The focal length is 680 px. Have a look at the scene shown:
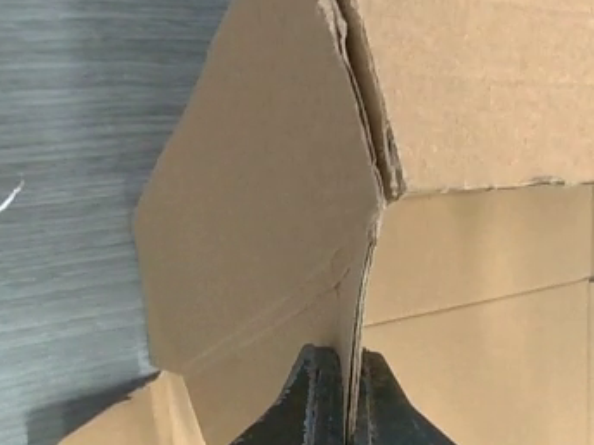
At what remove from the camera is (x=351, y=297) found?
4.77 inches

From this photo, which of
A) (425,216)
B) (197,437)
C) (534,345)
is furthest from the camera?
(534,345)

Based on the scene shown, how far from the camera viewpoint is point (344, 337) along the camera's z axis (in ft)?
0.414

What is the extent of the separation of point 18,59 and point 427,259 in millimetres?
190

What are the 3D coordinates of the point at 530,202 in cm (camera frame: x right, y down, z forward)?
(12.4, -1.1, 35.3)

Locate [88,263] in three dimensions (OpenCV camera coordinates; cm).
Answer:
(-7.8, 1.6, 26.3)

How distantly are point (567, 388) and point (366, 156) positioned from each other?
0.313 m

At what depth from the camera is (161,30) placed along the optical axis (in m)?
0.272

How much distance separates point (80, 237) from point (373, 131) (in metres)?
0.179

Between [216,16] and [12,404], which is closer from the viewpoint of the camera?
[12,404]

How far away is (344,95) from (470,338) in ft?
0.823

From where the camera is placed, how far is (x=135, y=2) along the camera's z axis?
10.52 inches

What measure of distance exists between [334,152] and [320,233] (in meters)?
0.017

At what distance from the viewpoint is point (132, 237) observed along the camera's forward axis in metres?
0.269

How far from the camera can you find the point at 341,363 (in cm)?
12.6

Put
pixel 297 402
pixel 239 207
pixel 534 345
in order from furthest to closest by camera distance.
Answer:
pixel 534 345
pixel 239 207
pixel 297 402

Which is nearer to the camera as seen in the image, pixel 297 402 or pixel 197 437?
pixel 297 402

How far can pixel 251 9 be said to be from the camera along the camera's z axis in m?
0.138

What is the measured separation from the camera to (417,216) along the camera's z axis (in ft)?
1.050

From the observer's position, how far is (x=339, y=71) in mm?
112

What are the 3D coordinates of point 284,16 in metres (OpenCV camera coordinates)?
(-0.002, -0.037, 0.126)

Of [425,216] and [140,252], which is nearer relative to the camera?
[140,252]

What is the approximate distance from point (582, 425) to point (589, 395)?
0.018m
